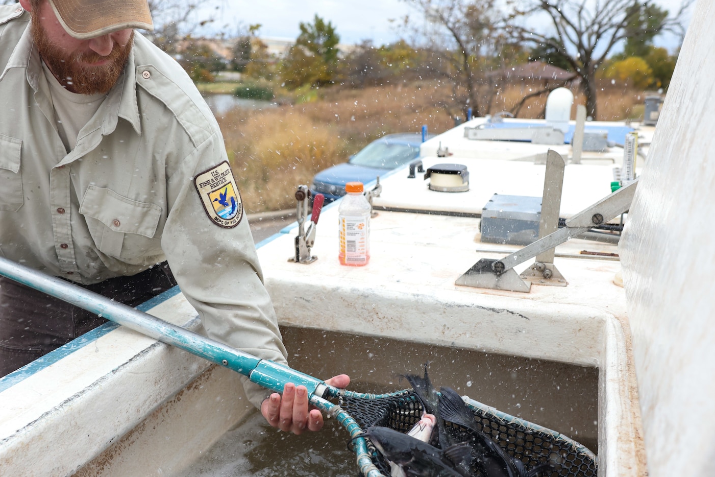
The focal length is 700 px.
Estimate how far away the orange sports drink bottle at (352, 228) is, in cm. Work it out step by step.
Edges: (355, 181), (353, 265)
Physical span ≈ 29.5 cm
Span in the image = √((355 - 353)² + (265 - 181)²) = 84 px
Distance = focal length × physical span / span in the image = 700 × 29.5 / 84 = 245.8 cm
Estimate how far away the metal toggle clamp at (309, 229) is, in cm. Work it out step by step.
Edges: (306, 186), (296, 262)
Physical span ≈ 27.3 cm
Span in the image = √((306 - 296)² + (262 - 186)²) = 77 px
Distance = focal length × physical span / span in the image = 700 × 27.3 / 77 = 248.2 cm
